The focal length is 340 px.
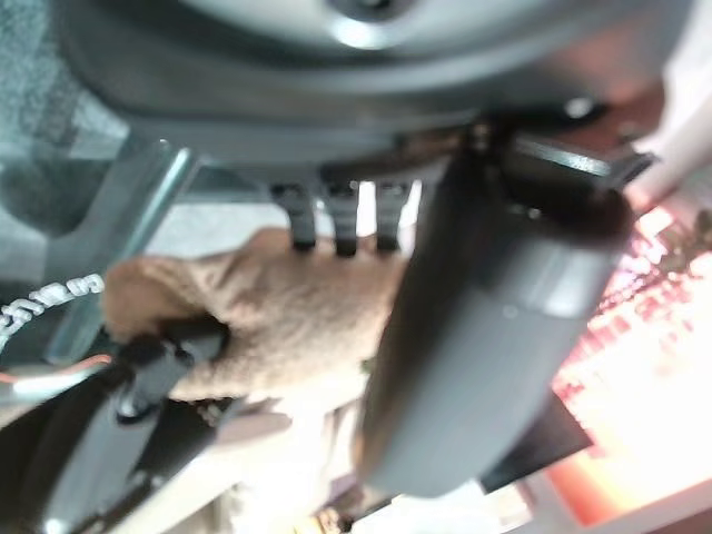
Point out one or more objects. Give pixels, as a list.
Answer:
- cloth (278,323)

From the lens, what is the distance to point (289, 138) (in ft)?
0.205

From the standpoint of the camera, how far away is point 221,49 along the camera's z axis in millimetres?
46

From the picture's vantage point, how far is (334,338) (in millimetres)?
162

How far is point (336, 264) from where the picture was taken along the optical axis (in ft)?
0.534

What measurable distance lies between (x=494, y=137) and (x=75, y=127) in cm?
30.5

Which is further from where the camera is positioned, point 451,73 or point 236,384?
point 236,384

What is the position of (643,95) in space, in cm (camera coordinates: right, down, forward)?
(4.2, -2.9, 5.2)

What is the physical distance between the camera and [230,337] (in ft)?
0.541

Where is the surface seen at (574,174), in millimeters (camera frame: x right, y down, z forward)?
(32, -17, 53)

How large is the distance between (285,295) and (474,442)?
11.4 centimetres

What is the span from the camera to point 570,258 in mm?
51

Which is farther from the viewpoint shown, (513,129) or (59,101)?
(59,101)

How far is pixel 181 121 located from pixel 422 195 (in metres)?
0.052

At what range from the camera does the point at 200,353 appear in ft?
0.532

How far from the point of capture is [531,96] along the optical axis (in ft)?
0.170

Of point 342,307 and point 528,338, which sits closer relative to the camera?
point 528,338

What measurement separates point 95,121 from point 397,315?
0.294 meters
